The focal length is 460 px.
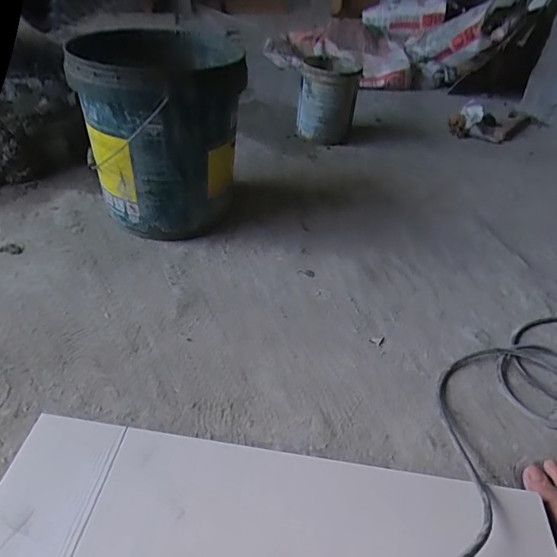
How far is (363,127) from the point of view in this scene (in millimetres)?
1356

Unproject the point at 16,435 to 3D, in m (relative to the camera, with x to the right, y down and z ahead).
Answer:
(-0.324, 0.194, 0.575)

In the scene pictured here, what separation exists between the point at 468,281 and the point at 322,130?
641 mm

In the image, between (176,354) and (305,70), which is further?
(305,70)

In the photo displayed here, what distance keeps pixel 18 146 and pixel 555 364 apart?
112.7 cm

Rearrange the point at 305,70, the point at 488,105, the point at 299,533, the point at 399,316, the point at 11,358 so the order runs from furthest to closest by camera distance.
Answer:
the point at 488,105, the point at 305,70, the point at 399,316, the point at 11,358, the point at 299,533

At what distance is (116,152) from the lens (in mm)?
787

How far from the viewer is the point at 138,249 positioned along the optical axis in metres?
0.873

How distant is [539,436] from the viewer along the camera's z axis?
0.644 m

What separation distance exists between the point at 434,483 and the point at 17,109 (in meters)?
1.141

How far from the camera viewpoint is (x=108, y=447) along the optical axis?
533mm

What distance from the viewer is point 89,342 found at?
69.7 cm

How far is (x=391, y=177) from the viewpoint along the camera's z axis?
1240 millimetres

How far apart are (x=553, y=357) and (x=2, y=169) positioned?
112.6 centimetres

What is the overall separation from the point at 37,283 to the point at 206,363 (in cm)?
33.2

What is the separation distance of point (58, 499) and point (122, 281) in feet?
1.236

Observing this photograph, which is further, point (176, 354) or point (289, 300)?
point (289, 300)

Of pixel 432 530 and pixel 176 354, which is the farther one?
pixel 176 354

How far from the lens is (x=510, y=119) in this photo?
4.918 feet

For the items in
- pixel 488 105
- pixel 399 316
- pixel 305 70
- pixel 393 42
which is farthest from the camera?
pixel 393 42

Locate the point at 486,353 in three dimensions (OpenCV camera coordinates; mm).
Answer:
(333, 120, 743)

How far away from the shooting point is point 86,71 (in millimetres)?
704

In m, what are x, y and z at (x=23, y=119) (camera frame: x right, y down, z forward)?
(-0.582, -0.363, 1.059)
